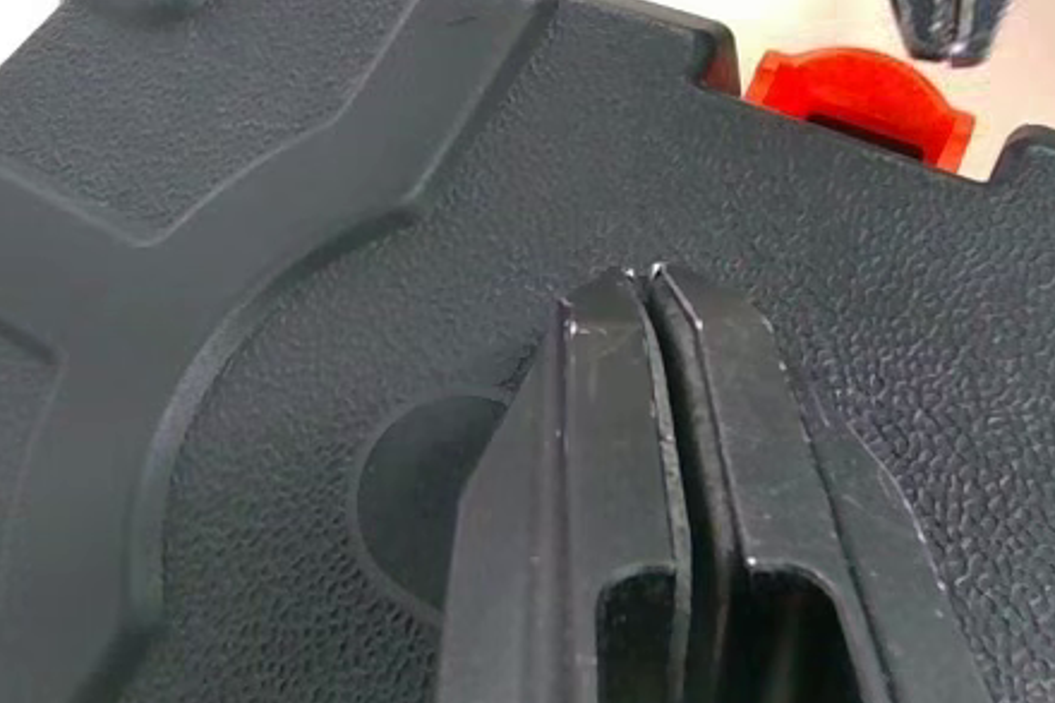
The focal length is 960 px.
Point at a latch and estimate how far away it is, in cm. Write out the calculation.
Position in the image: (854, 99)
Edge pixels: (760, 58), (973, 132)
Span in the image = sqrt((973 - 760)^2 + (132 - 58)^2) = 225 px
True span: about 3.0 cm
Depth = focal length * true span / span in the image = 960 * 3.0 / 225 = 12.8 cm
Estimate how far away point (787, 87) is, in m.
0.12
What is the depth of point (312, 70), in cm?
13.4
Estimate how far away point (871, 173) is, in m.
0.11
